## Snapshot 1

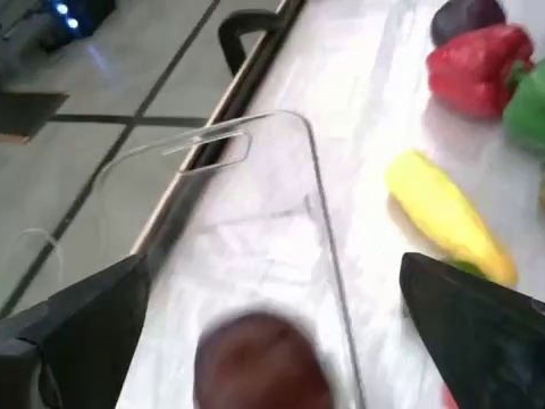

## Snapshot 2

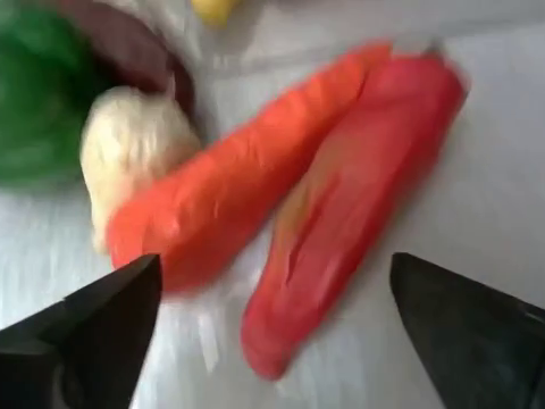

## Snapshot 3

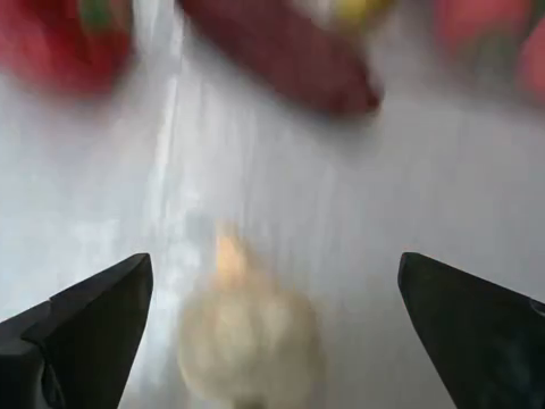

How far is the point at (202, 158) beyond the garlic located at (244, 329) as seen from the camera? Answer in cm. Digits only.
3.5

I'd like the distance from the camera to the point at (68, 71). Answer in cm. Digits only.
16.1

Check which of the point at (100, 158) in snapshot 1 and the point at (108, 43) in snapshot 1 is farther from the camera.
point at (108, 43) in snapshot 1

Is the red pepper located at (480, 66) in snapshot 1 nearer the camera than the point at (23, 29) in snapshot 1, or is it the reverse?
red pepper located at (480, 66) in snapshot 1

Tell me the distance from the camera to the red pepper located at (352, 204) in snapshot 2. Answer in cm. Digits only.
11.4

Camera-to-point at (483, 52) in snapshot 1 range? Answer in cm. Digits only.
30.9

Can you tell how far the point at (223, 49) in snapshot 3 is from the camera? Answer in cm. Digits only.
18.5

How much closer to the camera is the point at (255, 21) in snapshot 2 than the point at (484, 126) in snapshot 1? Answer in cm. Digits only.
15.1

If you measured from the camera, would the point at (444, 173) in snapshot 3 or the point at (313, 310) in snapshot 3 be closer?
point at (313, 310) in snapshot 3

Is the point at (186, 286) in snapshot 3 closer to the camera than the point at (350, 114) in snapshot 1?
yes

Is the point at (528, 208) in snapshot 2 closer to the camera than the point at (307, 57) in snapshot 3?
yes

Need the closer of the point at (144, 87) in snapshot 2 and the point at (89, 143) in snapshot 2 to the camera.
point at (89, 143) in snapshot 2

